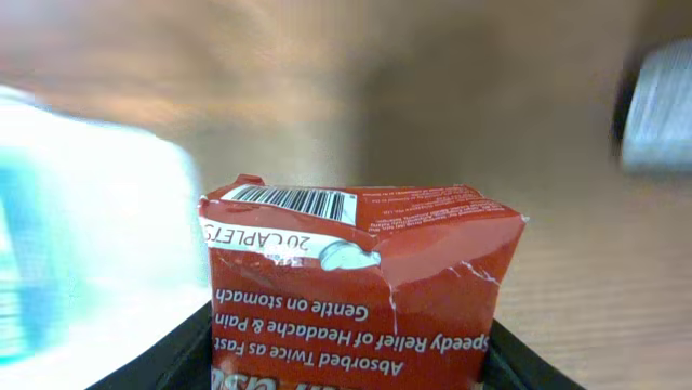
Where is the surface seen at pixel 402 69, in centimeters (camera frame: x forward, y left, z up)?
(17.7, -3.0, 6.3)

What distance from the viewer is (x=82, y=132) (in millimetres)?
201

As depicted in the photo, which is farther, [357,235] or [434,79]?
[434,79]

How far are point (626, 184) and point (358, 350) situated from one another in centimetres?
17.3

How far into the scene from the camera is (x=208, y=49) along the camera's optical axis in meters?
0.188

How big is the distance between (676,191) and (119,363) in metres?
0.316

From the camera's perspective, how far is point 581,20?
16.5cm

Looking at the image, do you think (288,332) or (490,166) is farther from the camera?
(490,166)

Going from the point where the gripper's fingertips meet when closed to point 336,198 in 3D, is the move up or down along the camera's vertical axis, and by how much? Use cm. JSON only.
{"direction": "up", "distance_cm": 3.4}

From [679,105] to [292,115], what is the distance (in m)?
0.164

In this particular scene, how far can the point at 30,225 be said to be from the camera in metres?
0.210

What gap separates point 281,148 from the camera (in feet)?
0.617

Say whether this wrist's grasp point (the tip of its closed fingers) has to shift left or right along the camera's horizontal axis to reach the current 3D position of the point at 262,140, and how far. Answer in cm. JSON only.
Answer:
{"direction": "left", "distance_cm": 4.3}

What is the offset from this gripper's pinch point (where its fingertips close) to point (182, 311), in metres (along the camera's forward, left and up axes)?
(0.108, 0.093, -0.033)

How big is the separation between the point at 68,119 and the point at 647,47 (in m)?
0.305

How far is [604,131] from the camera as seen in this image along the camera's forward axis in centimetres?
16.8

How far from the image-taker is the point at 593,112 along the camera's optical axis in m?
0.168

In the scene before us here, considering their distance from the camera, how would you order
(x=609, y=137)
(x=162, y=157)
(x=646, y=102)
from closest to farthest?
(x=646, y=102) < (x=609, y=137) < (x=162, y=157)

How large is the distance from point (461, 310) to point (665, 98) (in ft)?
0.471

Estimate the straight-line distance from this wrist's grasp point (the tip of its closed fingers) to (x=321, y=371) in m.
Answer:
0.029

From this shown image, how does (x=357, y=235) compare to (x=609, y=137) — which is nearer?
(x=357, y=235)

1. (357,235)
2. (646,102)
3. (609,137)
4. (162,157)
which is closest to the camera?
(357,235)

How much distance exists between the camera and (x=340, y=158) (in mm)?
185

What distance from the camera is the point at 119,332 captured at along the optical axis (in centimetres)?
20.8

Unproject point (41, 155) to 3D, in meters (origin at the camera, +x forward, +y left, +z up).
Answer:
(0.205, 0.178, 0.022)

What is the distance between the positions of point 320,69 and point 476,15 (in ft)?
0.266

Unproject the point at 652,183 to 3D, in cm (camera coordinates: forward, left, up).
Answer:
(16.7, -14.9, 0.5)
